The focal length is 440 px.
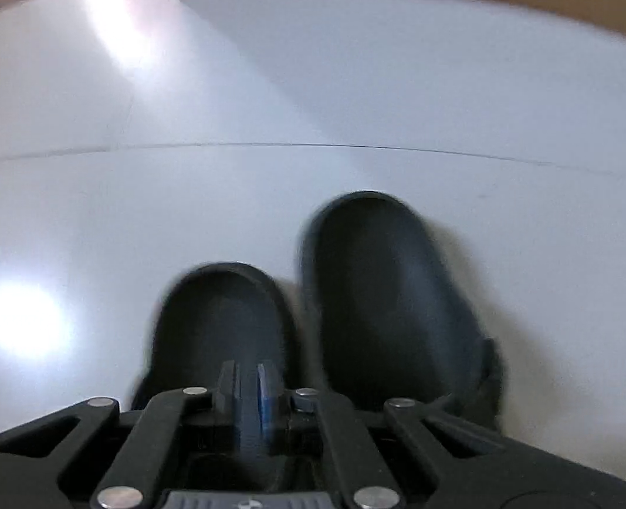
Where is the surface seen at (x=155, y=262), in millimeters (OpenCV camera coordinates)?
(-131, 6, 346)

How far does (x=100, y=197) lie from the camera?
371mm

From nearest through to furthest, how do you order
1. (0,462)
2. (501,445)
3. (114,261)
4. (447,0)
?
(0,462) < (501,445) < (114,261) < (447,0)

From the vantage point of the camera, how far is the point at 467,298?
0.329m

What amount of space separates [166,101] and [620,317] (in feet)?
1.583

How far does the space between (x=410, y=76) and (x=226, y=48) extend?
0.650ft

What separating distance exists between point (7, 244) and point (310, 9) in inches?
16.49

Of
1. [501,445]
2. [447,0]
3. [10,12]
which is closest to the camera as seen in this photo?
[501,445]

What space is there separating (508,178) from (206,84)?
1.007ft

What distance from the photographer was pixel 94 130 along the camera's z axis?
0.400 meters

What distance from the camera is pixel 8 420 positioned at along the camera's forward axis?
299mm

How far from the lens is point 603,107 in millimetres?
393

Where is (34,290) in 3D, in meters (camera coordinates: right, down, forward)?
(-0.256, 0.032, 0.341)

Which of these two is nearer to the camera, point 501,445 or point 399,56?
point 501,445

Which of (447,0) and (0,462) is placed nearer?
(0,462)

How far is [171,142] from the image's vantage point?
1.270 ft

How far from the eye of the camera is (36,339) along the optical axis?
325mm

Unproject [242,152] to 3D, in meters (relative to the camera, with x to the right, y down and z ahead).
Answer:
(-0.062, -0.092, 0.379)

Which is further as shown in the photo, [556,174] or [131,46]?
[131,46]

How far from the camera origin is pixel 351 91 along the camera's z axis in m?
0.400

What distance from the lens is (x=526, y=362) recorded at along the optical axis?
309mm

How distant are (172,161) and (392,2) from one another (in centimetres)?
31.8

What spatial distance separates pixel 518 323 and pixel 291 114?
27.1cm
